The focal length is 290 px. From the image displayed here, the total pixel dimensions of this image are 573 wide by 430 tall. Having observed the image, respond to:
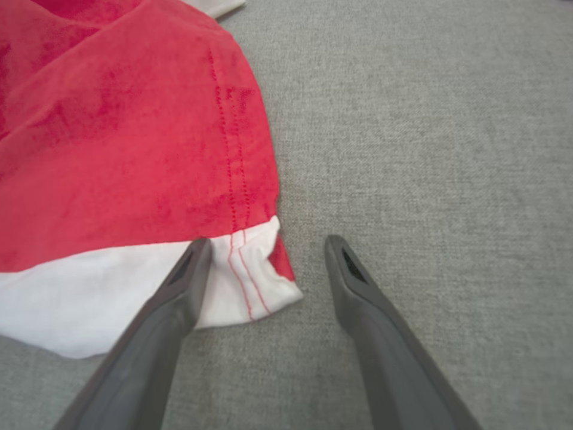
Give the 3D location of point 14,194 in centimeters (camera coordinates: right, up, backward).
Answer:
(-11.6, 0.9, -11.9)

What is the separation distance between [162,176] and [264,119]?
0.160ft

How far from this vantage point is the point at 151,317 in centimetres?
7.3

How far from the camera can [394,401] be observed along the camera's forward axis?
0.057 m

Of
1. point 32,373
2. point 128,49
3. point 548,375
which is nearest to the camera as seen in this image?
point 548,375

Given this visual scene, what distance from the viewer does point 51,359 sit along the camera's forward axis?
97 millimetres

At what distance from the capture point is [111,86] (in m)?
0.126

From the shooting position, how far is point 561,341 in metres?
0.074

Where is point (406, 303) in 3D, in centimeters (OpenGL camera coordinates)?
(3.5, -2.6, -8.5)

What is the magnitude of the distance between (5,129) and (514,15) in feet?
0.826

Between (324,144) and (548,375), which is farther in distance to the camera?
(324,144)

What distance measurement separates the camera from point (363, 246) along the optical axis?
96 mm

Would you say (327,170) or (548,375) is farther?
(327,170)

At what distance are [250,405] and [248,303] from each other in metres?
0.029

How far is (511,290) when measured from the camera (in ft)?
0.269

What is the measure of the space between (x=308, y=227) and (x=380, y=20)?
13.5 centimetres

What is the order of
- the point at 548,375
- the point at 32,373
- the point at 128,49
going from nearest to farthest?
the point at 548,375
the point at 32,373
the point at 128,49

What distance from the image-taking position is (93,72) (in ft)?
0.408

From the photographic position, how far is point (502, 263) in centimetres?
8.6

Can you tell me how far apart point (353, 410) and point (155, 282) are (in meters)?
0.075

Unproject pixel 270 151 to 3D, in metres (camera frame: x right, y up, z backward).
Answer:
(-0.007, 0.025, -0.120)

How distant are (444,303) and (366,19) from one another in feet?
0.524
